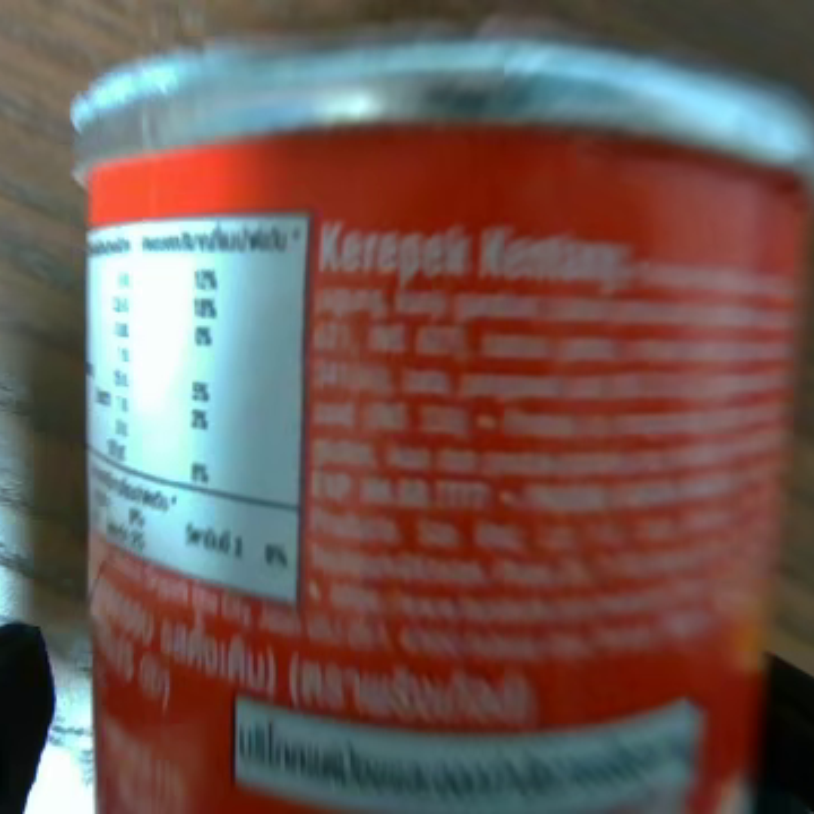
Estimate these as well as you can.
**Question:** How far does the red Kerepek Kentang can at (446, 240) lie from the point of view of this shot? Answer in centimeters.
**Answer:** Looks like 4.2 centimetres.

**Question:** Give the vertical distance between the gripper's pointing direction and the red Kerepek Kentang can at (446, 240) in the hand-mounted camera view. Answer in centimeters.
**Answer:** Offset is 6.2 centimetres up.

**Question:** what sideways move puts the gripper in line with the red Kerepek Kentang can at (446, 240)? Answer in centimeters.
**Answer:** 0.6 centimetres to the right to line up with the red Kerepek Kentang can at (446, 240).

